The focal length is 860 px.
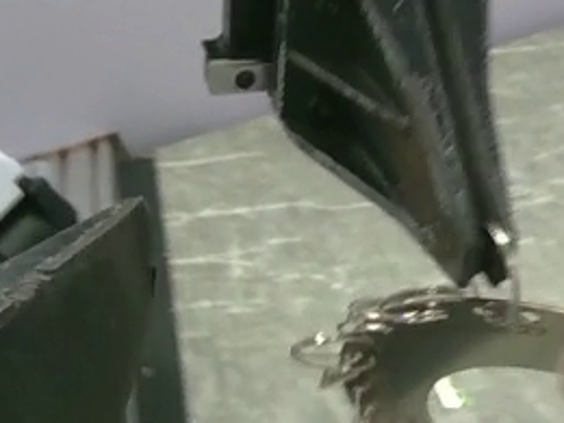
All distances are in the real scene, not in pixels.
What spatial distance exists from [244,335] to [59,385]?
511 mm

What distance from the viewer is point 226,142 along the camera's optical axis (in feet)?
2.70

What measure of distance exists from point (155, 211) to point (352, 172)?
55.8 cm

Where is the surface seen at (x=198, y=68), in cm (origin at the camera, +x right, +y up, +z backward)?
(-8.0, 14.0, -84.1)

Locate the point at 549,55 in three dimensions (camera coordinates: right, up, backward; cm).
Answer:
(26.3, 15.3, -80.6)

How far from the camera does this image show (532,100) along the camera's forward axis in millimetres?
753

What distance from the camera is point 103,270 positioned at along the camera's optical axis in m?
0.13

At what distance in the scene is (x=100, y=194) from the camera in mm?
800

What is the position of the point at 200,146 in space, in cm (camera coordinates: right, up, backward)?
(-7.6, 6.3, -83.0)

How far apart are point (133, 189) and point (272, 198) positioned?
143 millimetres

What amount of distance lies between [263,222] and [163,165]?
148mm

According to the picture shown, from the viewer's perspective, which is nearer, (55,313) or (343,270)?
(55,313)

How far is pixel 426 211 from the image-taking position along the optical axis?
197 mm

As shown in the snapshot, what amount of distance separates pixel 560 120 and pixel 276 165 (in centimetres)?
25.5

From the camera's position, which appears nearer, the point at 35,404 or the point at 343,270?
the point at 35,404

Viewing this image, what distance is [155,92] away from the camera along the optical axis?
847mm

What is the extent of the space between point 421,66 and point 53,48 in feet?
2.19

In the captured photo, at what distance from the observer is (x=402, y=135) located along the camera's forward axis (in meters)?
0.20

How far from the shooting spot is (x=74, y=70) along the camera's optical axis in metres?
0.82

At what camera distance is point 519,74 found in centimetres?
79.1
